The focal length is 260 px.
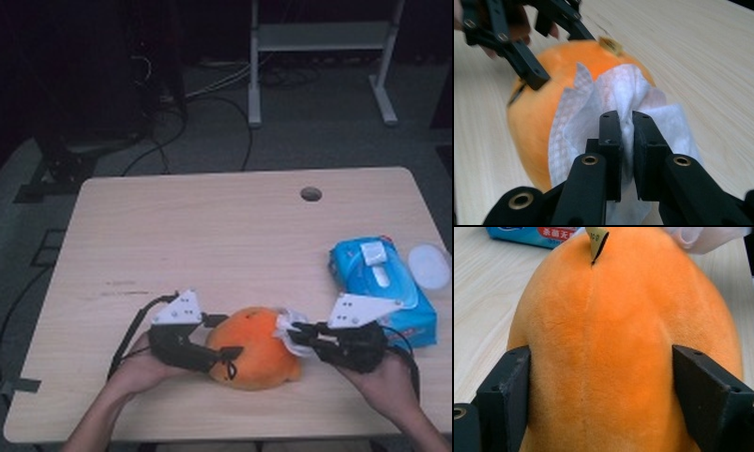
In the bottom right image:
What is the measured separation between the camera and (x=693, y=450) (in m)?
0.085

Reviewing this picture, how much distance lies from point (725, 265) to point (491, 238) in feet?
0.966

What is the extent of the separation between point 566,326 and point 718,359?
61 mm

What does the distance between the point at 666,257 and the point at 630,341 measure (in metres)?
0.043

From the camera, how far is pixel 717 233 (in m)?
0.162

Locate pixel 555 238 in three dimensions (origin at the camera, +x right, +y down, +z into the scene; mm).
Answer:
(-55, -113, 288)

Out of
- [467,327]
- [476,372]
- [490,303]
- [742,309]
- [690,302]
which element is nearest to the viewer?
[690,302]

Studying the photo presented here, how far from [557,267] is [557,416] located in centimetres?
5.5

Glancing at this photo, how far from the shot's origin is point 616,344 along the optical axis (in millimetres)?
86

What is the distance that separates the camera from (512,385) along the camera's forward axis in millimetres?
70

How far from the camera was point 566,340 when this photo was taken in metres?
0.085

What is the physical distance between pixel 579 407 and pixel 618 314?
3.4cm

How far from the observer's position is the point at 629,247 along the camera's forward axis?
10.3 cm

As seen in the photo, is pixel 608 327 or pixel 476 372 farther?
pixel 476 372

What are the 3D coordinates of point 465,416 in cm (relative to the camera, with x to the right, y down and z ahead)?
(-3.3, 1.8, 5.8)

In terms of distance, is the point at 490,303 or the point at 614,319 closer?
the point at 614,319

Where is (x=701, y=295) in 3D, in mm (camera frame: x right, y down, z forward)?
(39, -18, 110)

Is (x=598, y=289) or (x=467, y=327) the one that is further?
(x=467, y=327)

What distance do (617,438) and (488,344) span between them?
6.00 inches

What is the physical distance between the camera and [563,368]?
0.083 metres

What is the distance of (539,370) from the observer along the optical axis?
0.086 m

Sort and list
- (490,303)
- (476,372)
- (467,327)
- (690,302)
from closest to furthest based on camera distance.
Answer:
1. (690,302)
2. (476,372)
3. (467,327)
4. (490,303)

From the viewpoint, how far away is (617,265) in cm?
9.8
